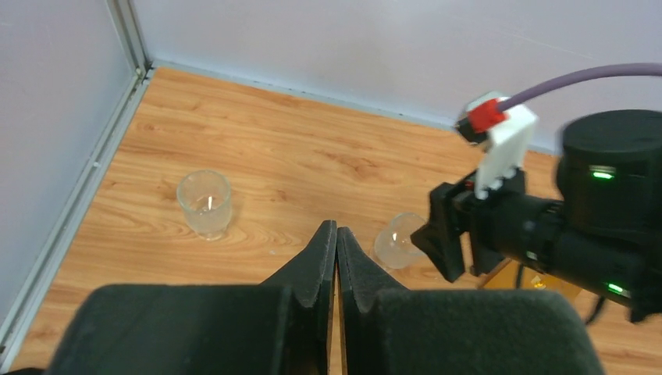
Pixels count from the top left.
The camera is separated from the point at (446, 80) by six hundred ninety-five millimetres.
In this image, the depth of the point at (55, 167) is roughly four hundred ninety-three millimetres.
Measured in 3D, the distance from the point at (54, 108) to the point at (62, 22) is one hundred twenty millimetres.
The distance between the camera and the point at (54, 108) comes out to four hundred seventy-three millimetres.
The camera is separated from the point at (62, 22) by four hundred sixty-one millimetres.
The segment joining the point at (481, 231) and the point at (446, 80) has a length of five hundred five millimetres.
